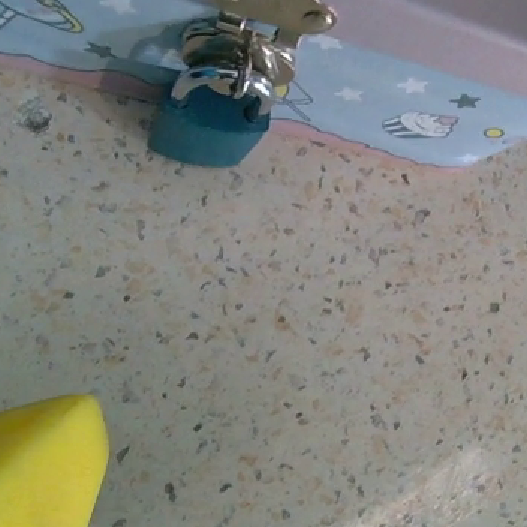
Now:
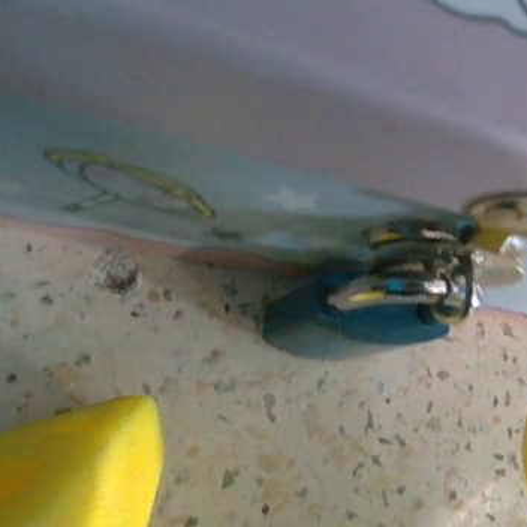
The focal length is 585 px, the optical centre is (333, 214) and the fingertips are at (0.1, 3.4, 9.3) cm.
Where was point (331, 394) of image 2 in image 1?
[191, 229]
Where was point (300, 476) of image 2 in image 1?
[157, 281]
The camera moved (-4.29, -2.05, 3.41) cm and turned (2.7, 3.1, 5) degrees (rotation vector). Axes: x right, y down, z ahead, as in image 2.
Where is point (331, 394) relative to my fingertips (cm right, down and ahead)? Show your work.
Match in image 1: (191, 229)
Lens distortion: small
Corrected for the turn = (191, 229) rotated by (-2.7, -3.1, -5) degrees = (160, 271)
Disparity in x = 160 − 331 = -171 px
Pixels from centre = 160 − 333 = -173 px
Depth = (focal length × move right − pixels from centre × move ahead) / disparity = (585 × (-4.29) − (-173) × 3.41) / (-171) = (-2509.65 − (-589.93)) / (-171) = -1919.72 / (-171) = 11.2 cm
Right of the camera = (x − centre x) × depth / focal length = (331 − 333) × 11.2 / 585 = 0.0 cm
Down from the camera = (y − centre y) × depth / focal length = (394 − 214) × 11.2 / 585 = 3.4 cm
From the fingertips = (right, down, depth) − fingertips = (0.0, 3.4, 11.2) − (0.1, 3.4, 9.3) = (-0.1, 0.0, 1.9) cm
Between the fingers? no
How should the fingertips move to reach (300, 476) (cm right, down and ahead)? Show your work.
Match in image 1: (157, 281)
Lens distortion: small
Corrected for the turn = (157, 281) rotated by (-2.7, -3.1, -5) degrees = (128, 327)
Disparity in x = 128 − 300 = -172 px
Pixels from centre = 128 − 333 = -205 px
Depth = (focal length × move right − pixels from centre × move ahead) / disparity = (585 × (-4.29) − (-205) × 3.41) / (-172) = (-2509.65 − (-699.05)) / (-172) = -1810.6 / (-172) = 10.5 cm
Right of the camera = (x − centre x) × depth / focal length = (300 − 333) × 10.5 / 585 = -0.6 cm
Down from the camera = (y − centre y) × depth / focal length = (476 − 214) × 10.5 / 585 = 4.7 cm
From the fingertips = (right, down, depth) − fingertips = (-0.6, 4.7, 10.5) − (0.1, 3.4, 9.3) = (-0.7, 1.3, 1.2) cm
Between the fingers? maybe
